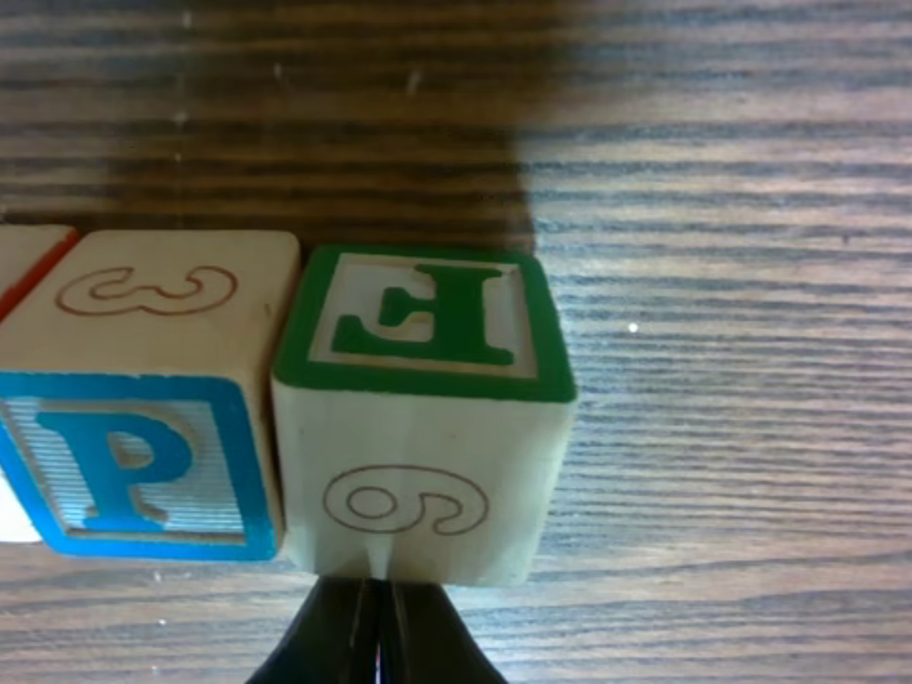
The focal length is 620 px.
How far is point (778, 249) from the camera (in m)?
0.079
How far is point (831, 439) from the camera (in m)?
0.097
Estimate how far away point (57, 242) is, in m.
0.078
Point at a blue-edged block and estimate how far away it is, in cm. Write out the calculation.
Pixel: (52, 417)
Endpoints: (0, 462), (258, 470)
Size in pixels = √((258 - 0)² + (470 - 462)²) = 258 px
Actual size ≈ 2.8 cm
Depth = focal length · actual size / size in pixels = 620 · 2.8 / 258 = 6.7 cm
